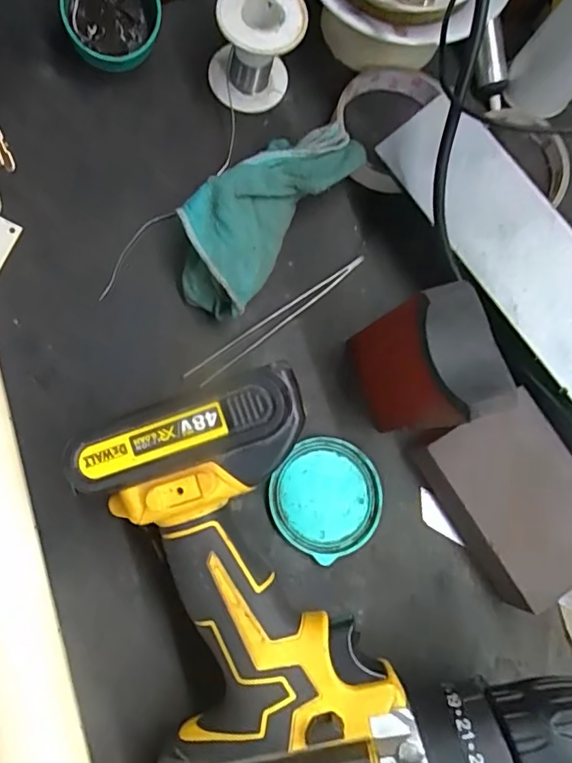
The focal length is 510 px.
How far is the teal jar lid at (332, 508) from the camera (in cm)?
29.4
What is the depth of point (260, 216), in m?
0.28
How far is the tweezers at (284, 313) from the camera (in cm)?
30.8
